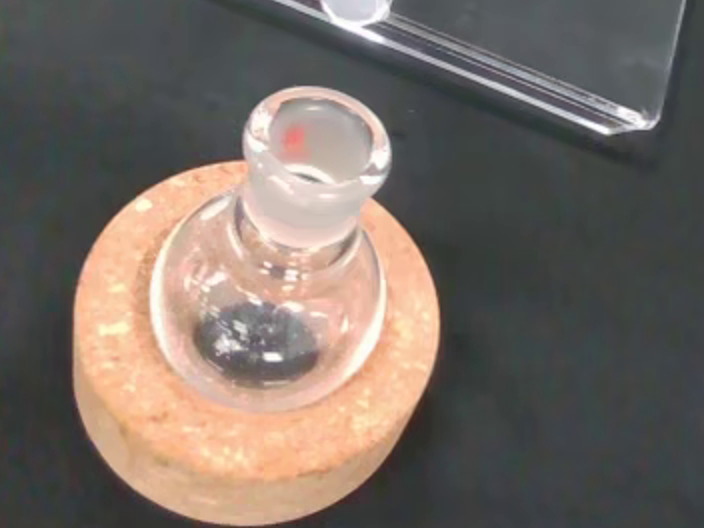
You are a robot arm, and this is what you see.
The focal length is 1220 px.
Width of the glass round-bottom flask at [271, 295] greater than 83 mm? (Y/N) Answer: N
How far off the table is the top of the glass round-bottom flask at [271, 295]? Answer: around 88 mm
